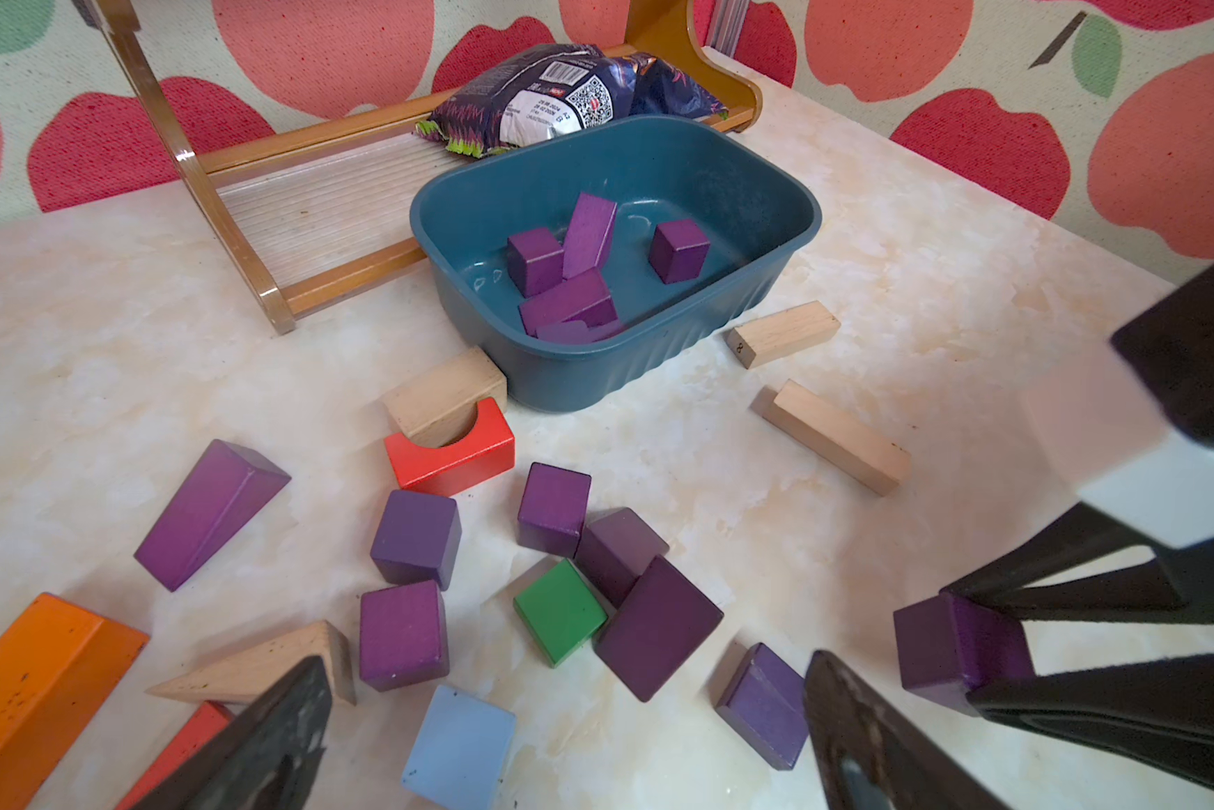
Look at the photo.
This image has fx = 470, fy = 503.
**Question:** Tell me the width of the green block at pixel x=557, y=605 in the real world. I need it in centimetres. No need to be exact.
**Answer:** 3 centimetres.

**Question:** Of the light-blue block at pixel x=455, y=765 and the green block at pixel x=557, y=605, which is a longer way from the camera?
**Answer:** The green block.

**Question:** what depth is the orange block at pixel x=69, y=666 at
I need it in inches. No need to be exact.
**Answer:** 6 inches.

